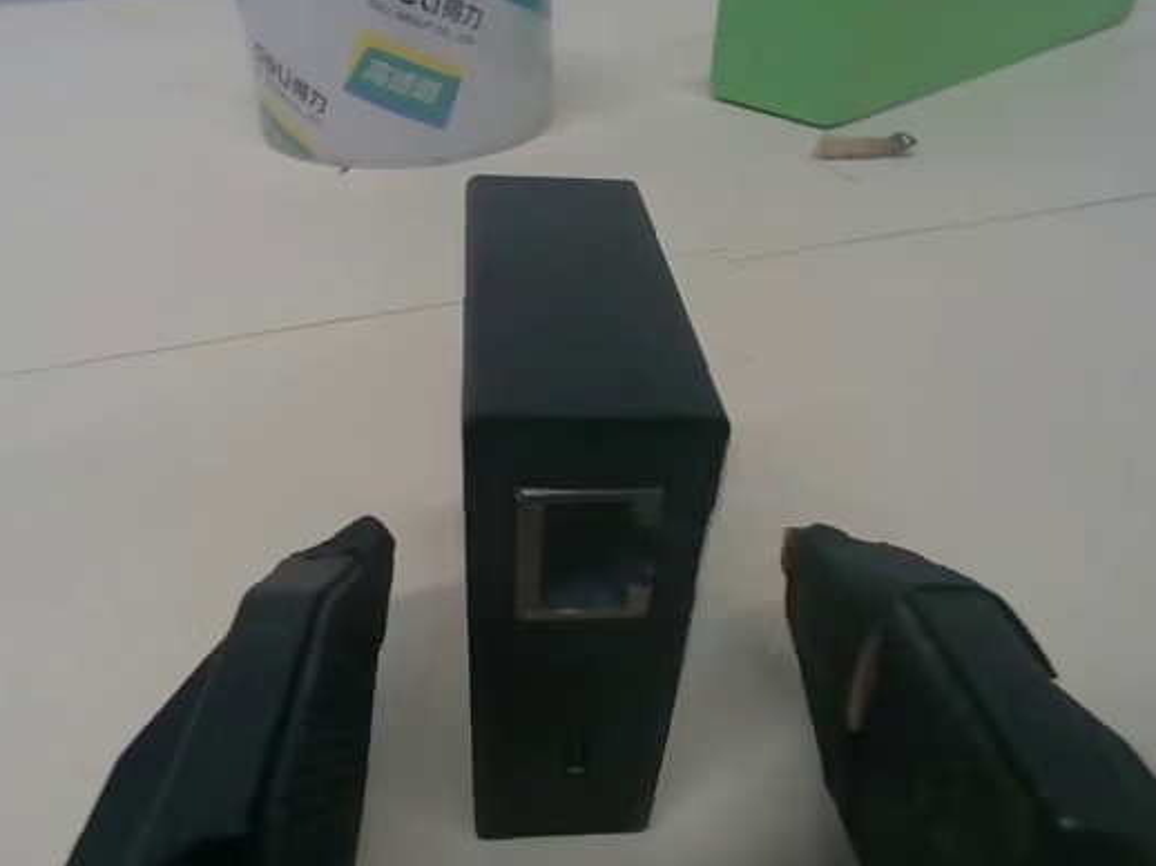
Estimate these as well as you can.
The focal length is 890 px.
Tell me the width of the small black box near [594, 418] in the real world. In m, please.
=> 0.021 m
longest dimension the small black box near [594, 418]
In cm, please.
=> 7.9 cm
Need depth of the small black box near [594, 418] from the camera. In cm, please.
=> 7.1 cm
